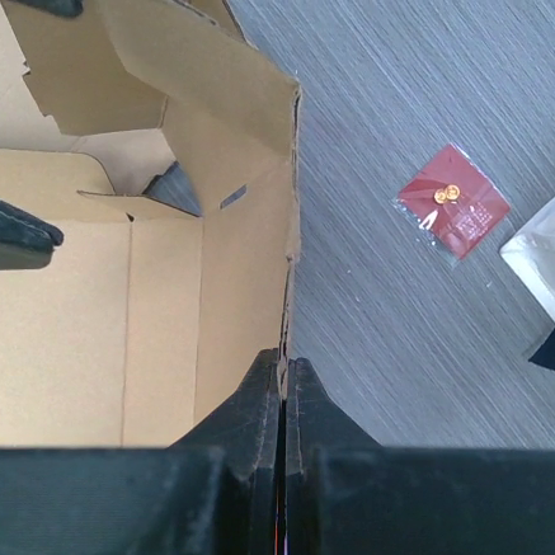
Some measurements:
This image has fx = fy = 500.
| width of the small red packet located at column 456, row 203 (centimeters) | 7.0 |
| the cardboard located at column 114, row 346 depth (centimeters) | 36.0 |
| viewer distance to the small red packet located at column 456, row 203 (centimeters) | 37.4 |
